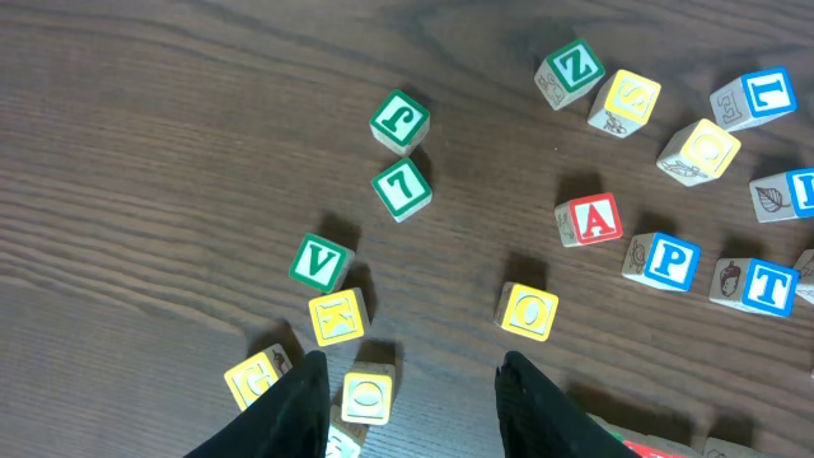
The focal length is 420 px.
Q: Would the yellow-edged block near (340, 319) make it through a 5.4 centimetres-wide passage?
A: Yes
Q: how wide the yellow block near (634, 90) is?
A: Approximately 3.0 centimetres
